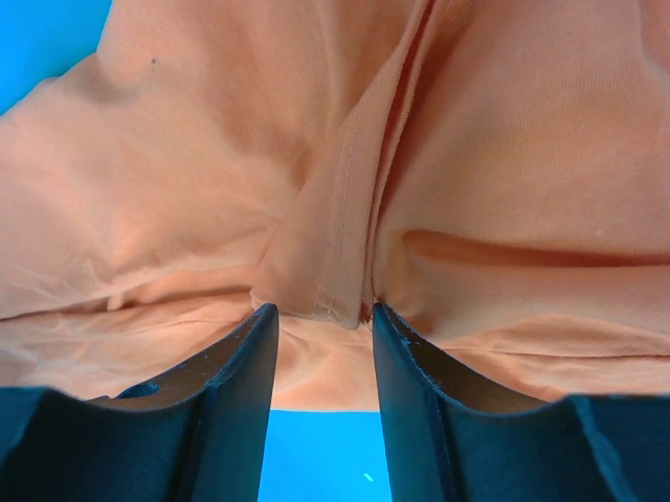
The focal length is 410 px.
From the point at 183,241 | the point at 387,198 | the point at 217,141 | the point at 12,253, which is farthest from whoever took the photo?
the point at 12,253

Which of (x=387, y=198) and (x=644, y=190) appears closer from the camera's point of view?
(x=644, y=190)

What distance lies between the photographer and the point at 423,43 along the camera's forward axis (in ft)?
0.356

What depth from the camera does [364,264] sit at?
0.459 feet

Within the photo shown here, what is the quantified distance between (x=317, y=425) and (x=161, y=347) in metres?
0.109

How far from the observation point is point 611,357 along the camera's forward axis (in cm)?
12.9

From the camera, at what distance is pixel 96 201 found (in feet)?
0.682

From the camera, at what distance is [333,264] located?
145 mm

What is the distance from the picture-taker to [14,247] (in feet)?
0.875

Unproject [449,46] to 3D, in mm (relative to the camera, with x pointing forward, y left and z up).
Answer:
(110, -31, 56)

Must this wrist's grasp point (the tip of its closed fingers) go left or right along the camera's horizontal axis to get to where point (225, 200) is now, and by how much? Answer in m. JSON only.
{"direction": "left", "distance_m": 0.043}

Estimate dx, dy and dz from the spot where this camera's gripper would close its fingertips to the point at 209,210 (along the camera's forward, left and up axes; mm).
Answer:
(32, 52, 40)

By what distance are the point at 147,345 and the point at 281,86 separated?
7.63 inches

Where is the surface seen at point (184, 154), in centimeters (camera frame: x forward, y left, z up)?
(16.8, 6.2, 4.1)

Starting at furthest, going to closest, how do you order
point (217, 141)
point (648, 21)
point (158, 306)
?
point (158, 306)
point (217, 141)
point (648, 21)

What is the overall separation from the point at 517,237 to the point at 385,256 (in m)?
0.043

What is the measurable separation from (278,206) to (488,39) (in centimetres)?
9.3

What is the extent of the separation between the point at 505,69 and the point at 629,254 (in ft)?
0.198

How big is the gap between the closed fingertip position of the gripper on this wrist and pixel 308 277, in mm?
13

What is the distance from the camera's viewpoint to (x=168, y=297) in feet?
0.768

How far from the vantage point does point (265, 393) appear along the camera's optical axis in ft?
0.381

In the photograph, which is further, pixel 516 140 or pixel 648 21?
pixel 516 140

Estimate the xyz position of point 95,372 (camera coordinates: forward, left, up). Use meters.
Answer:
(0.315, 0.186, -0.092)

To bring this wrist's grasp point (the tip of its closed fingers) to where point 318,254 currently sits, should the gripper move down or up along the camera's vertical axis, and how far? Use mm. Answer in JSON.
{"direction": "up", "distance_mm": 20}

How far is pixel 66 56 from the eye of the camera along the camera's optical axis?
0.575 ft

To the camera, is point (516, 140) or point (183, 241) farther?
point (183, 241)

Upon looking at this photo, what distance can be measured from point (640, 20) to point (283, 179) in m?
0.111
